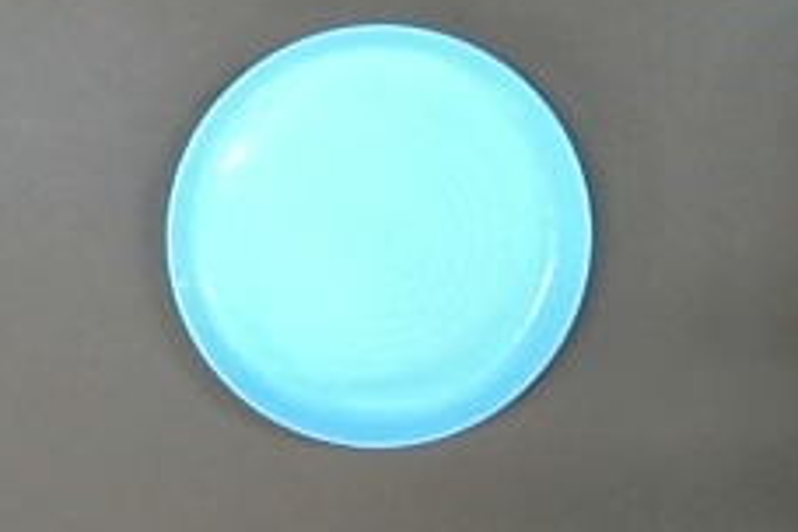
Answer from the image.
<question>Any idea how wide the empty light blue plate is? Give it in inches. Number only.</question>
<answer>7.4</answer>
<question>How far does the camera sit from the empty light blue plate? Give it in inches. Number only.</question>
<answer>23.9</answer>
